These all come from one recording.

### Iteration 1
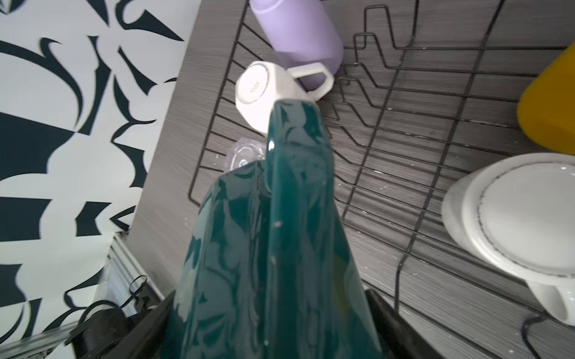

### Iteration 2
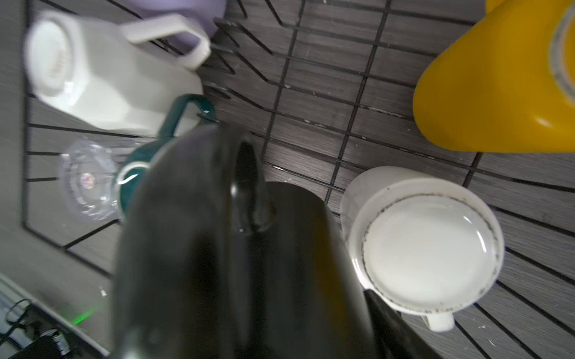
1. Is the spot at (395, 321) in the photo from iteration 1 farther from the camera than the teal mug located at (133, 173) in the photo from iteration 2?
No
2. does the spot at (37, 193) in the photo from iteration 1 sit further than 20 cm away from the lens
Yes
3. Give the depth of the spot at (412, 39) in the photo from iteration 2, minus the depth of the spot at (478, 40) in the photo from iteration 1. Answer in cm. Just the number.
-6
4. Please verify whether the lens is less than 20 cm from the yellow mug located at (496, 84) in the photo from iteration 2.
Yes
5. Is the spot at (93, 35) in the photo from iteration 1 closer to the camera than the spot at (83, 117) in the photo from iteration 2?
No
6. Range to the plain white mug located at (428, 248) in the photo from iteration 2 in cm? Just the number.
12
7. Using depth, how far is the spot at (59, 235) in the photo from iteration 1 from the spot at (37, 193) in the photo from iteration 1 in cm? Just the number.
12
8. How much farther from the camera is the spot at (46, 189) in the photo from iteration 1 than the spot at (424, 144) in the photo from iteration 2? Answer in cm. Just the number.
23
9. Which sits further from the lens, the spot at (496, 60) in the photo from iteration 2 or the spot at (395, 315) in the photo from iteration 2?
spot at (496, 60) in the photo from iteration 2
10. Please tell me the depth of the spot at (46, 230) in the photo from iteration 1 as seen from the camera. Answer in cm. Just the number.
46
